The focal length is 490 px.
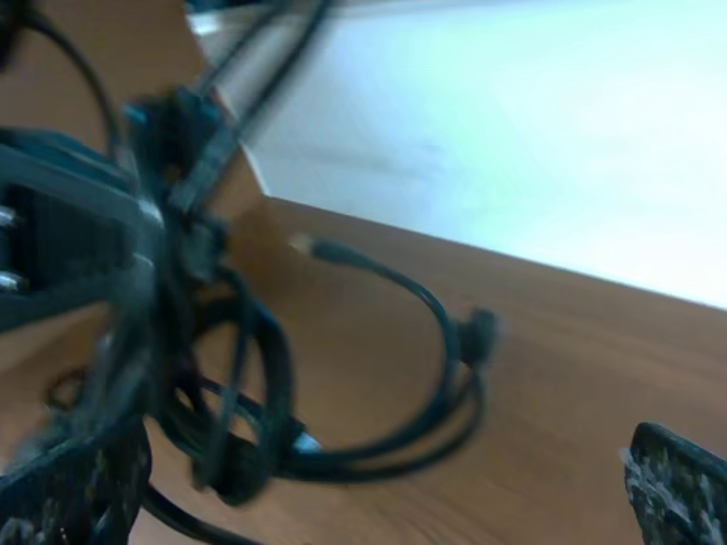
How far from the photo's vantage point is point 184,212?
6.60 inches

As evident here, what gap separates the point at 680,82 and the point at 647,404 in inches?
12.94

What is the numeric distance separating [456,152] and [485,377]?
0.33 meters

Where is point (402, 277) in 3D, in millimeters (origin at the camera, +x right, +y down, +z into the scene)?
(63, 8, 786)

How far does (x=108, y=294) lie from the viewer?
170mm

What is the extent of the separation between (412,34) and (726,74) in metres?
0.37

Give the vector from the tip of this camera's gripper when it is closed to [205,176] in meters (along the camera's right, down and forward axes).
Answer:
(-0.059, -0.067, 0.075)

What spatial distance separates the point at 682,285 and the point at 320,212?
0.68 m

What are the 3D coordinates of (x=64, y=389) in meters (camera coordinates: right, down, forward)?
(-0.464, 0.183, 0.789)

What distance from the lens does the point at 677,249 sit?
0.56 meters

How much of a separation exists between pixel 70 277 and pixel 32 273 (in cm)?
1.1

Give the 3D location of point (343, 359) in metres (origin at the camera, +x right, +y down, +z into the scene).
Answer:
(-0.027, 0.119, 0.678)

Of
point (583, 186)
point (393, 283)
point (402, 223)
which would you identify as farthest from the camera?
point (402, 223)

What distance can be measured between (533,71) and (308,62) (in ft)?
1.31

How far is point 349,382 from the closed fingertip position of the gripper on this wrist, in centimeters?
55.8

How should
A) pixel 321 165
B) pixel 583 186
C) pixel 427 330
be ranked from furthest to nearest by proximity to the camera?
pixel 321 165
pixel 427 330
pixel 583 186

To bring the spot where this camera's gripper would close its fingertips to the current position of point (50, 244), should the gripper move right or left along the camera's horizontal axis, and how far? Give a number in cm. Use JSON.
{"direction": "left", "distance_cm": 10.7}

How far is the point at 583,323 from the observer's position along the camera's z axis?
0.61m

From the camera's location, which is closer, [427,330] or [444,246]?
[427,330]

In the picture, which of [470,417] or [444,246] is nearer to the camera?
[470,417]

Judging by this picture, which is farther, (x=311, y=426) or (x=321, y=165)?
(x=321, y=165)

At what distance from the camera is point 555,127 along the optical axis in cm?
58.0

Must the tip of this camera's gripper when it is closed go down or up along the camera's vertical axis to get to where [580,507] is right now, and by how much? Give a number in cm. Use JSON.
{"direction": "down", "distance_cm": 18.2}

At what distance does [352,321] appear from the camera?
735 mm

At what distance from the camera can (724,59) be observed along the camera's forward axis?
0.43 m

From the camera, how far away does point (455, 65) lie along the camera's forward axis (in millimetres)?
625

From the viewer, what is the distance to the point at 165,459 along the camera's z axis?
0.62 meters
